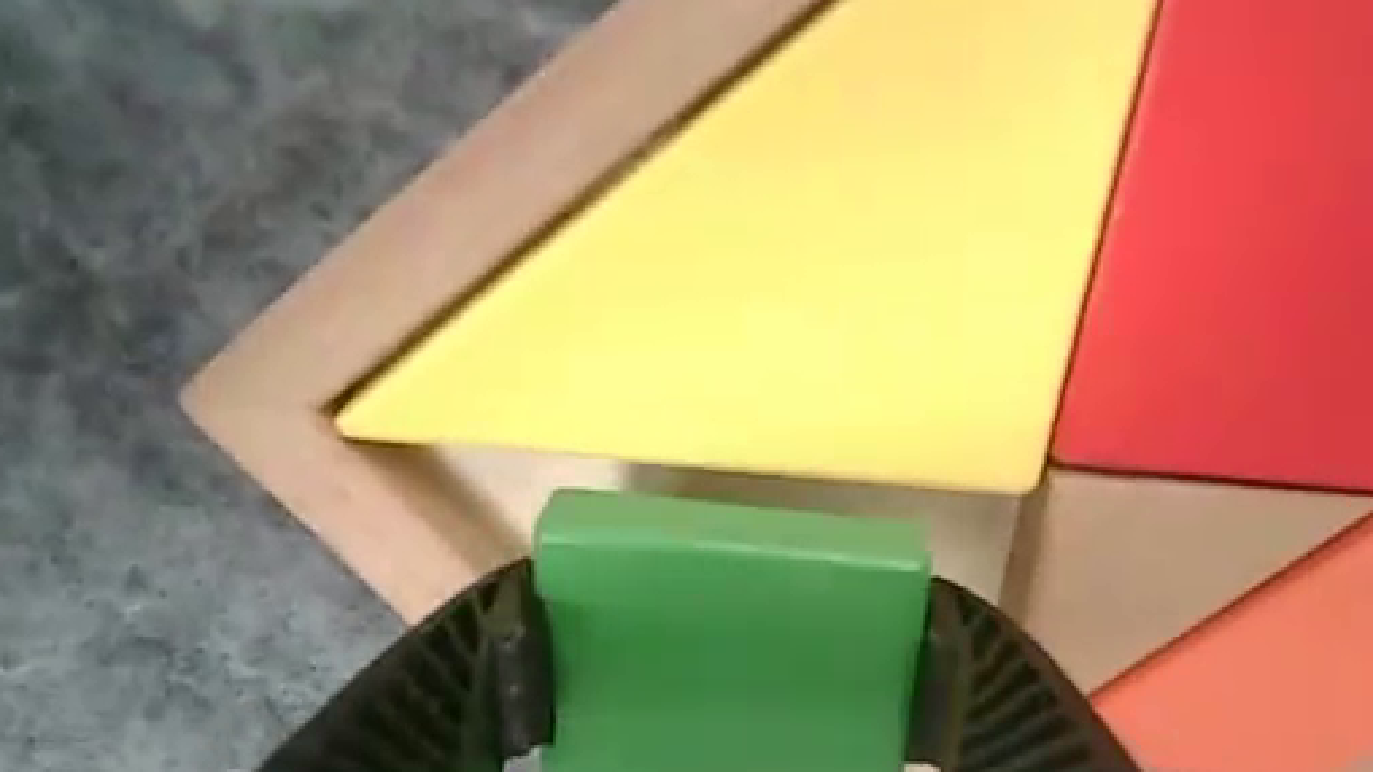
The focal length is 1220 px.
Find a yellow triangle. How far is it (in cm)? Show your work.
Pixel: (880, 257)
Edges: (749, 74), (1047, 437)
Size in the image = √((1047 - 749)² + (437 - 74)²) = 470 px
Physical size ≈ 4.7 cm
Distance from the camera = focal length × physical size / size in the image = 1220 × 4.7 / 470 = 12.2 cm
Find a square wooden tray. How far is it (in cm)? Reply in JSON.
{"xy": [308, 354], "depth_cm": 12.0}
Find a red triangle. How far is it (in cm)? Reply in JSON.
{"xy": [1312, 179], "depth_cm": 11.4}
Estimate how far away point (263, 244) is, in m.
0.124
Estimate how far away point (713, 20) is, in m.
0.108
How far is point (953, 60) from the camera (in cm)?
10.9
